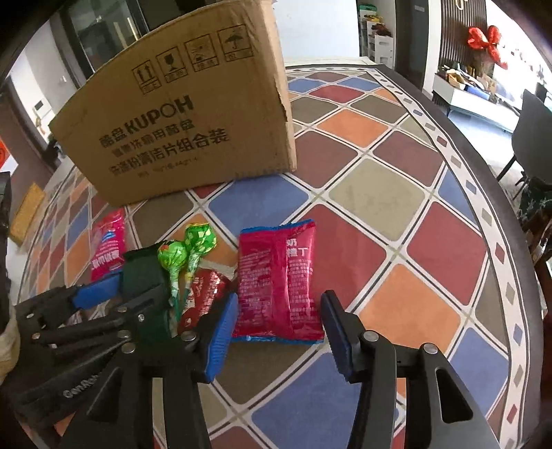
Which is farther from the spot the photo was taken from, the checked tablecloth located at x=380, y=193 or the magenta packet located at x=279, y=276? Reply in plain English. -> The checked tablecloth sits farther back.
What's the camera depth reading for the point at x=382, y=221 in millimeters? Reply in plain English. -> Approximately 146mm.
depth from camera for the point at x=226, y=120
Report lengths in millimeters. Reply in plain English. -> The depth is 130mm.
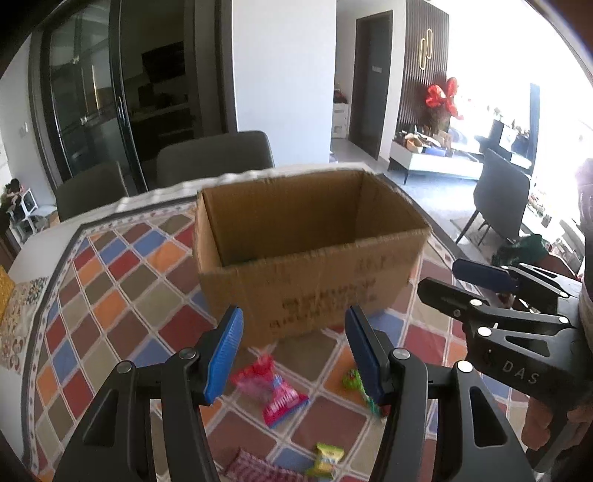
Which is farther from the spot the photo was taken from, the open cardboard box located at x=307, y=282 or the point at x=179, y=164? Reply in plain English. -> The point at x=179, y=164 sits farther back.
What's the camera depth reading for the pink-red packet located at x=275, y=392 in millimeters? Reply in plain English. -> Approximately 206mm.
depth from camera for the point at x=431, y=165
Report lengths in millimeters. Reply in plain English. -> The depth is 2023mm.
